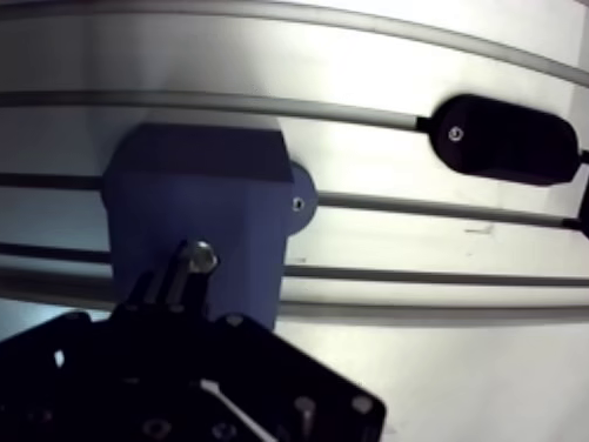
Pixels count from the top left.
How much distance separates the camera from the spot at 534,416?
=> 370 millimeters
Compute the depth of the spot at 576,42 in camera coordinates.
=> 219 millimeters
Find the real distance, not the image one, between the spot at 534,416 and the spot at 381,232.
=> 283 millimeters
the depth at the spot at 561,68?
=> 234 millimeters
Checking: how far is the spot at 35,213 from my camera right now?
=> 240 millimeters
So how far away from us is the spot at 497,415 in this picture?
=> 358 millimeters
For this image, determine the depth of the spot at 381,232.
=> 267 millimeters
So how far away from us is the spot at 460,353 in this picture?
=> 309 millimeters
